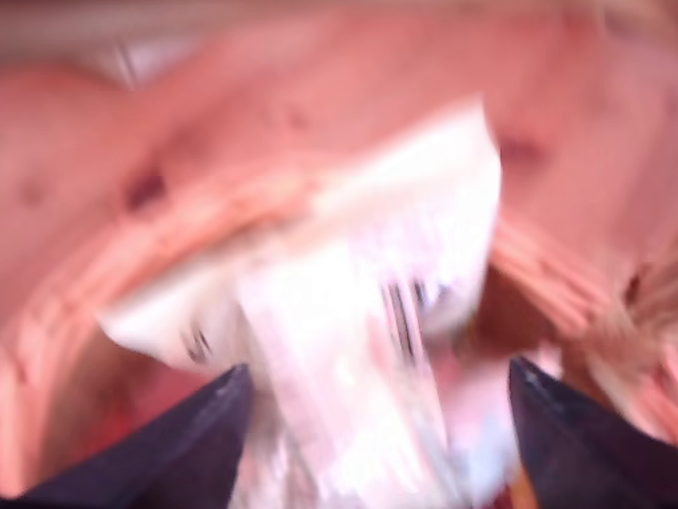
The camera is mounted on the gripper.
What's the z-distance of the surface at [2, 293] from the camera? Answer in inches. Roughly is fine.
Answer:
13 in.
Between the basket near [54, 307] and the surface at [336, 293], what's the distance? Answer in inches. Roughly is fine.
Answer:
3 in.
